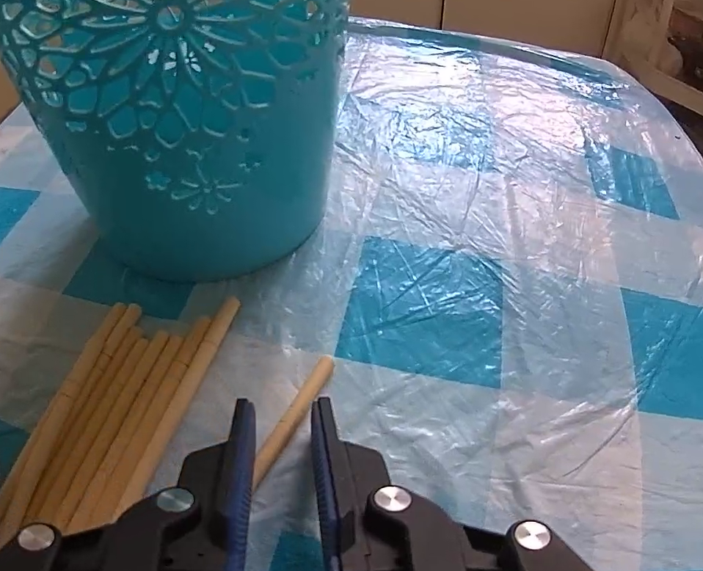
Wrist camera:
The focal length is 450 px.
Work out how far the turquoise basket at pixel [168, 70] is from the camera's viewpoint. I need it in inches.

about 3.6in

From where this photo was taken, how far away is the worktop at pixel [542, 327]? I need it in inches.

about 6.0in

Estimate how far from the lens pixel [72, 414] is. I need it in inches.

about 4.7in

